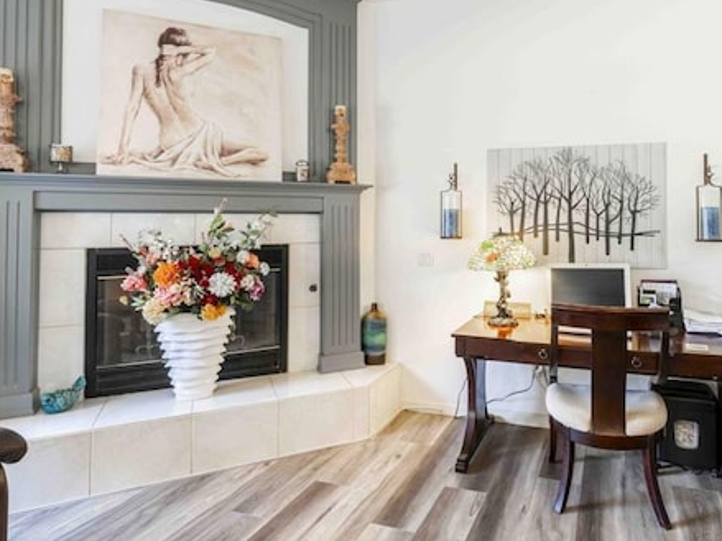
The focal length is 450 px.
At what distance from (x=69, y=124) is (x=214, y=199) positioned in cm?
83

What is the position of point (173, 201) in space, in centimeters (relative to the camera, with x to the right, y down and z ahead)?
(-107, -41, 279)

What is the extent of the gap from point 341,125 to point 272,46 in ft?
2.14

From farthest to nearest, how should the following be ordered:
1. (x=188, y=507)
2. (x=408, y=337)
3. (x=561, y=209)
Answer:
(x=408, y=337) > (x=561, y=209) > (x=188, y=507)

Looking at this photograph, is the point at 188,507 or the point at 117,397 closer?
the point at 188,507

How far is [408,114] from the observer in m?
3.13

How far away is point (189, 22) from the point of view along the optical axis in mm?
2832

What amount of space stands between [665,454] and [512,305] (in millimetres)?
1140

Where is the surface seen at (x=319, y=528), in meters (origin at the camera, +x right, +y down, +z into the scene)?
(-0.16, 1.10, 2.04)

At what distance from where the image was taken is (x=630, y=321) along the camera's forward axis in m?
1.73

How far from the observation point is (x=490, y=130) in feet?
9.51

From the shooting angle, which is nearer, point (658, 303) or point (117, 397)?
point (658, 303)

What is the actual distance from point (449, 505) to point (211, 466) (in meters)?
1.27

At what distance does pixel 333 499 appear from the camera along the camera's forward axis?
7.39ft

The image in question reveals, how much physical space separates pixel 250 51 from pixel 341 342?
77.1 inches

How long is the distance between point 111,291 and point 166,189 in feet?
2.18

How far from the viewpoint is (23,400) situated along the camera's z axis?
2.56 meters

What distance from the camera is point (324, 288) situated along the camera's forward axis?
3.09m

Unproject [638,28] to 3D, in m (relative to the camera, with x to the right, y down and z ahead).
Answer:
(1.67, -1.46, 2.48)

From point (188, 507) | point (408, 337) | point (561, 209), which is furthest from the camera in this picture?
point (408, 337)

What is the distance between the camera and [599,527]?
1.90 m

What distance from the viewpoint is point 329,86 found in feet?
10.1
